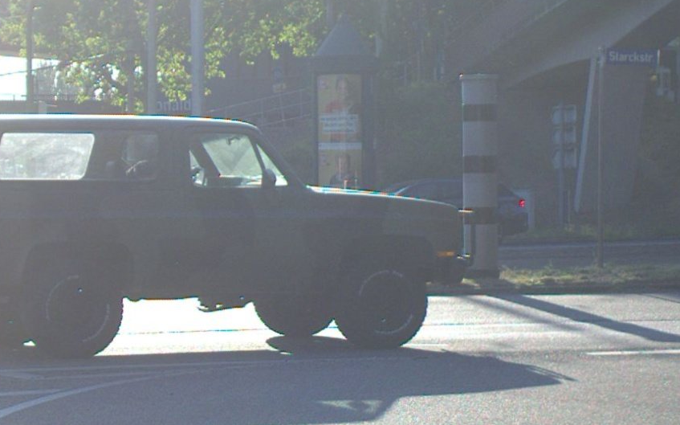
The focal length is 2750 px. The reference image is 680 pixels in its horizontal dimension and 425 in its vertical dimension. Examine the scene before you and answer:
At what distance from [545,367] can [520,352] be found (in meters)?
1.78

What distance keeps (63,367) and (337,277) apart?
2.77m

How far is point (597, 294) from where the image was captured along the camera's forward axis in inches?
1244

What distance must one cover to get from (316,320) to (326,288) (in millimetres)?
284

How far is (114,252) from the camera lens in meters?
21.8

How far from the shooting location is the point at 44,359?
21.6m

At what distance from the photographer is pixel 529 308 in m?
28.6

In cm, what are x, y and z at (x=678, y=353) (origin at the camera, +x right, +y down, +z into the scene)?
(278, 115, 2283)

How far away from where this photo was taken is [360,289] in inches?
896

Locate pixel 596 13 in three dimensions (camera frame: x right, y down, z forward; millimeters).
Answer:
(6644, -5137, 71937)

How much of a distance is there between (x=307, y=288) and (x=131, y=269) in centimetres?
158

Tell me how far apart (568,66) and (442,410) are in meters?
59.7

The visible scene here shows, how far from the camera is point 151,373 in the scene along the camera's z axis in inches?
789

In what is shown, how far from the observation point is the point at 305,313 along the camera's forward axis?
2431 centimetres

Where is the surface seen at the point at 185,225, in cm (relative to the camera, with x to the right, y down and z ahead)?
(-124, 10, 2208)

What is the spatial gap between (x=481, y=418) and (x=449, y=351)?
5.87 m

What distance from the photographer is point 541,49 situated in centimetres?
7868

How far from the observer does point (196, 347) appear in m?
23.1
